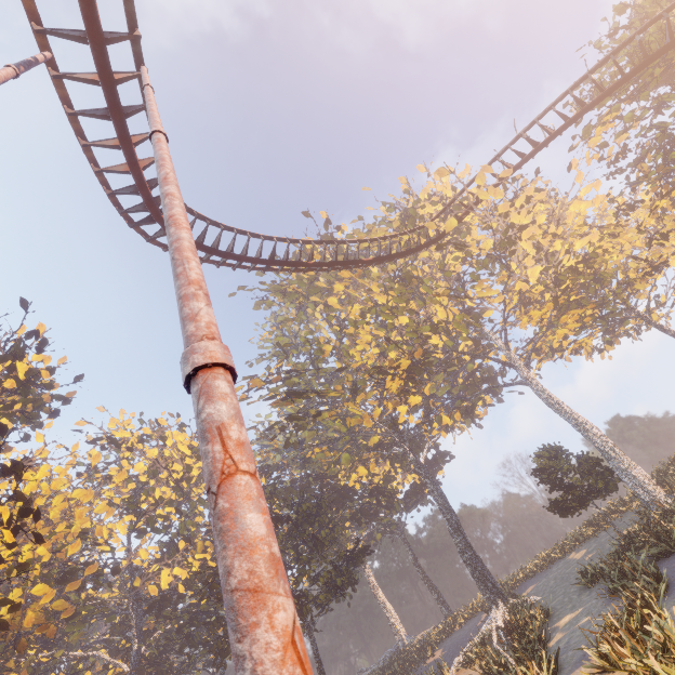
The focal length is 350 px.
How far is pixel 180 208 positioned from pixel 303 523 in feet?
113

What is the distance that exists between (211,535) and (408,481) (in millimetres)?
23586

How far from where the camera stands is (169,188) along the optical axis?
2.70 meters

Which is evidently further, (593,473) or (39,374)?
(39,374)

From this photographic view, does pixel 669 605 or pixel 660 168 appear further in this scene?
pixel 660 168

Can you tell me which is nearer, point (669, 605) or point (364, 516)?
point (669, 605)

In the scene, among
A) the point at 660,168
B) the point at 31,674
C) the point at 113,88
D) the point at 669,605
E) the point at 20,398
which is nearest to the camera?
the point at 113,88

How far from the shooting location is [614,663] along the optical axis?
9.86m

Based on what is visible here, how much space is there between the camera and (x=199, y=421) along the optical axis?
3.88 feet

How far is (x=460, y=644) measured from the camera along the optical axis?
28.1 m

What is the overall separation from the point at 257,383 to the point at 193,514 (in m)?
26.8

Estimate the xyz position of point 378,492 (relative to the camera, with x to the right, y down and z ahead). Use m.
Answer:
(4.51, 17.23, 38.56)

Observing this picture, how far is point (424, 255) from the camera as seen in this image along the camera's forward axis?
31.7 meters

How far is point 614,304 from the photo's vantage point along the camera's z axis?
2539cm

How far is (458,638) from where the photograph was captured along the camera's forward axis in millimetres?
30104

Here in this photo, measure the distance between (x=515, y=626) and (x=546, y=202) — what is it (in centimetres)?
3093

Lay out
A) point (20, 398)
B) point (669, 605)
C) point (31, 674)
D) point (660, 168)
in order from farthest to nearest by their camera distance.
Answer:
1. point (31, 674)
2. point (20, 398)
3. point (660, 168)
4. point (669, 605)

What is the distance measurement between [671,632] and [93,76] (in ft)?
66.5

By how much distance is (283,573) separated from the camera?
88 cm

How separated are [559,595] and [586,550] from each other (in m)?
6.29

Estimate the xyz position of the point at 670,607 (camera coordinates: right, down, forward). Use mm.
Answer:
(10466, 8490, 10976)

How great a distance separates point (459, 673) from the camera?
21672mm

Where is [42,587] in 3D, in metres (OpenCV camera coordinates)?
(-15.94, 13.54, 18.76)
